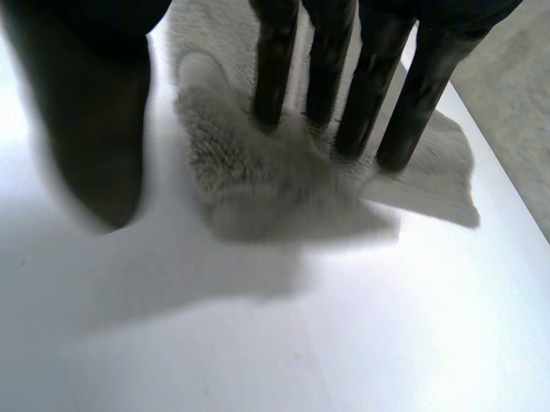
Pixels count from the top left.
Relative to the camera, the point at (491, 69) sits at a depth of 55.8 cm.
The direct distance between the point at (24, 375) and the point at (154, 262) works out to 4.8 cm.
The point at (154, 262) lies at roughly 12.5 cm from the camera.
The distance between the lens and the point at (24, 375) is 9.2 cm.
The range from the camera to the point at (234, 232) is 15.2 cm.
